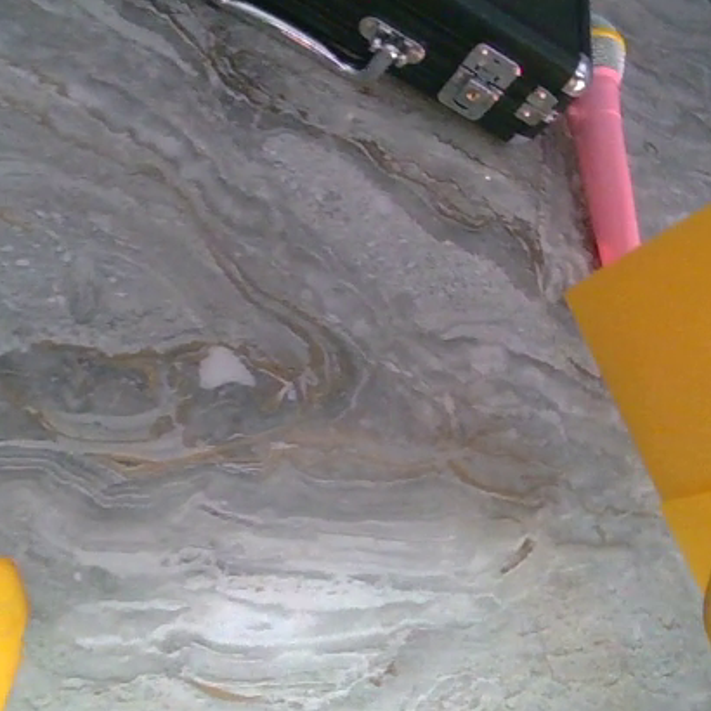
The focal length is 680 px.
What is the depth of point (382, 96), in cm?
37.6
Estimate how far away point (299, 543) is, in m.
0.251
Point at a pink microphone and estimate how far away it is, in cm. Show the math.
Position in the image: (595, 120)
Endpoints: (574, 142), (623, 138)
Span in the image = √((623 − 574)² + (142 − 138)²) = 49 px
True span ≈ 2.8 cm
Depth = focal length × true span ÷ span in the image = 680 × 2.8 ÷ 49 = 38.9 cm
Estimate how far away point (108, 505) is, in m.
0.226
